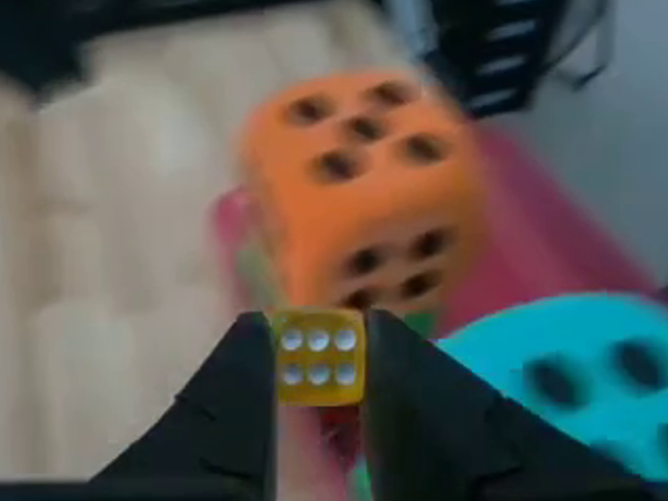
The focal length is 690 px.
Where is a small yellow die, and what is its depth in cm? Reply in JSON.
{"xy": [319, 356], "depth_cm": 9.8}
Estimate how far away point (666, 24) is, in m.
2.05
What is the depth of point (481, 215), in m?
0.26
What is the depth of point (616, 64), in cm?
190.3
